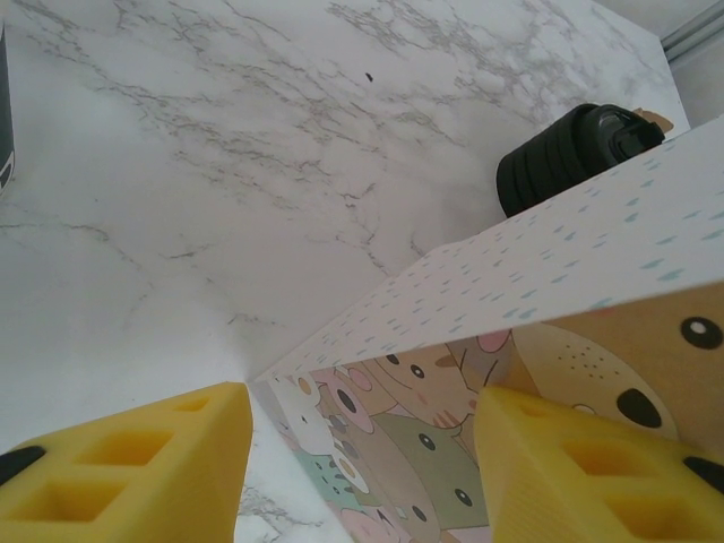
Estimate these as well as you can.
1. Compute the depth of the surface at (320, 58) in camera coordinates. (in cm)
29.8 cm
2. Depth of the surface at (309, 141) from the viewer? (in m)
0.274 m
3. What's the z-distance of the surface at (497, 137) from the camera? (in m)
0.372 m
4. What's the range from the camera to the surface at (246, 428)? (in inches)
3.6 in
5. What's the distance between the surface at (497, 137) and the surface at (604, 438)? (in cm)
34.1 cm
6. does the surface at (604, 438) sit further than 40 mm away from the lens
yes
